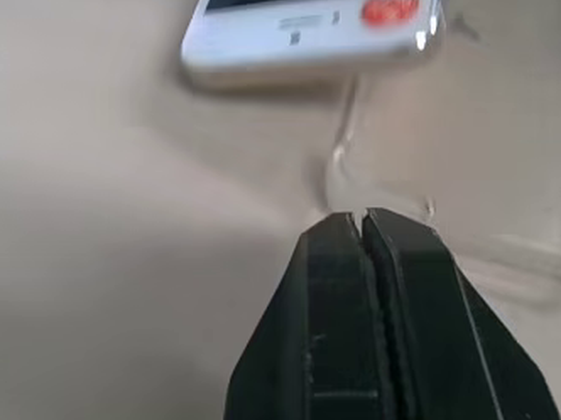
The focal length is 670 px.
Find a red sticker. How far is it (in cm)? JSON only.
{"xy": [386, 9], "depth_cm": 13.3}
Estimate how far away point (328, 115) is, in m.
0.136
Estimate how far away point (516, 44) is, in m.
0.149
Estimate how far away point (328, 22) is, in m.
0.134
